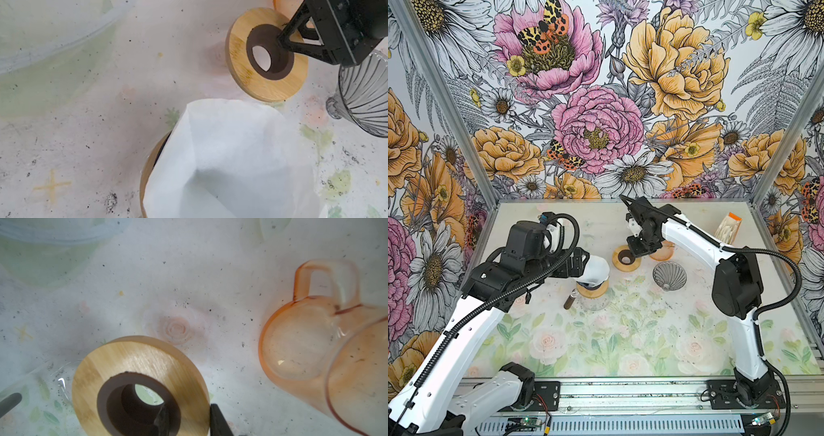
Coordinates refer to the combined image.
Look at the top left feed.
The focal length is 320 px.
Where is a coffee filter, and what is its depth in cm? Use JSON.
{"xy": [232, 184], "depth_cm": 25.3}
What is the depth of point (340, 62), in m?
0.279
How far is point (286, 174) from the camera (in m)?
0.222
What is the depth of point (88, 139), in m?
0.349
